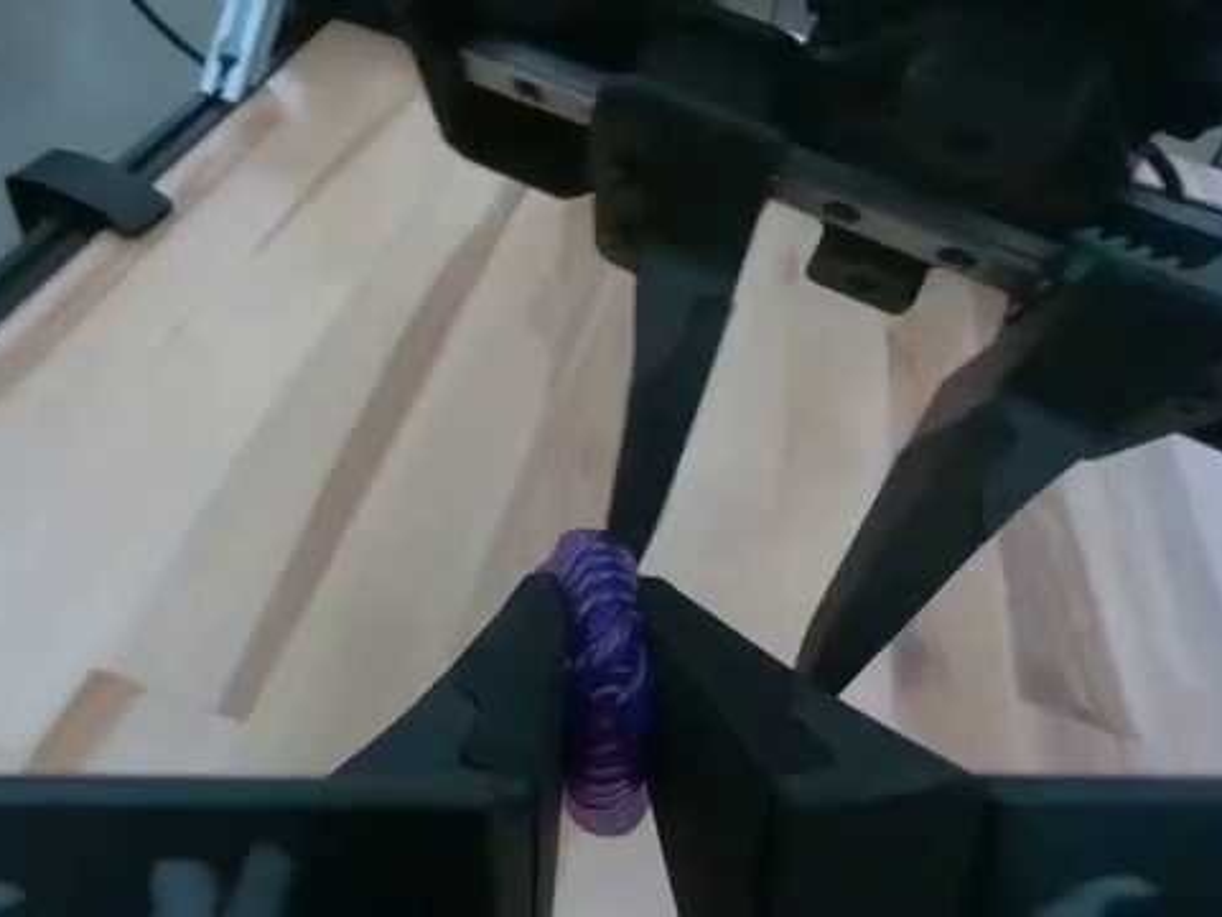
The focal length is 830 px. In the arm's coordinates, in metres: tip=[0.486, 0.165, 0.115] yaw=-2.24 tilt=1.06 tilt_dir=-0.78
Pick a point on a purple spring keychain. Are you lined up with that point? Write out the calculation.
Purple spring keychain: at (602, 686)
Going straight down, the gripper lands at: (599, 603)
Error right in the picture ≈ -0.004 m
Error up in the picture ≈ -0.017 m
Picture right, in the arm's axes = (cos(yaw), sin(yaw)) = (cos(-2.24), sin(-2.24)) = (-0.620, -0.784)
Picture up, in the arm's axes = (-sin(yaw), cos(yaw)) = (0.784, -0.620)
Move = error right × picture right + error up × picture up = -0.004 × (-0.620, -0.784) + (-0.017) × (0.784, -0.620) = (-0.011, 0.014) m
Goal = tip + move = (0.486, 0.165) + (-0.011, 0.014) = (0.475, 0.179) m
Distance to move = √((-0.011)² + 0.014²) = 0.018 m
Lined up (within 0.02 m)? 0.018 < 0.02, so yes
